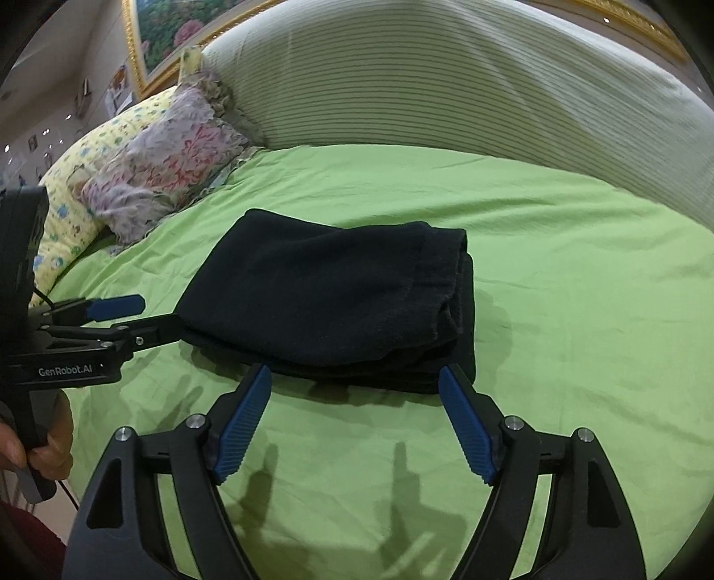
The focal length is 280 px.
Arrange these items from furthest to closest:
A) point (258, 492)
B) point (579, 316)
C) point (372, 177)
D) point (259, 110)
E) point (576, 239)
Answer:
point (259, 110) > point (372, 177) > point (576, 239) > point (579, 316) > point (258, 492)

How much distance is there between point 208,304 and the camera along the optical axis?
0.20 m

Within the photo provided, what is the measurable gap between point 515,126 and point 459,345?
362 millimetres

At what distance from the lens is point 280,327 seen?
0.575ft

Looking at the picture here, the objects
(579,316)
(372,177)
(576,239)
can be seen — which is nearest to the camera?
(579,316)

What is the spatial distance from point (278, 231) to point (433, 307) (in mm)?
157

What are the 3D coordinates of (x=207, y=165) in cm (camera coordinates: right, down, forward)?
(-31.1, -27.6, 45.9)

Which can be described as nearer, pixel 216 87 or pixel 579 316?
pixel 579 316

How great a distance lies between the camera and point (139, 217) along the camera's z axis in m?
0.38

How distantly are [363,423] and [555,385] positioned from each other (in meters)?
0.14

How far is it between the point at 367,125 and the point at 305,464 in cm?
48.4

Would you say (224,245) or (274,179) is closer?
(224,245)

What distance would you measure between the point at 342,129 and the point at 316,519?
21.24 inches

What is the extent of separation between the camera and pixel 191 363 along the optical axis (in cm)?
21.7

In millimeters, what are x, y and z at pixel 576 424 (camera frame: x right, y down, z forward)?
(154, 89, 132)

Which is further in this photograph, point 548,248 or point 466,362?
point 548,248

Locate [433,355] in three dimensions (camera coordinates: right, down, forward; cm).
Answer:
(4.5, 3.4, 15.7)

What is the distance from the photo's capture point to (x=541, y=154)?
310 millimetres

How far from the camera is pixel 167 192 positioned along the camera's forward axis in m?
0.41

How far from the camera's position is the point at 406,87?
1.082ft

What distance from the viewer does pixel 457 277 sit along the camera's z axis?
0.16m

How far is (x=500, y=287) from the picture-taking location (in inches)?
8.84

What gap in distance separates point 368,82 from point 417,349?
42.8cm
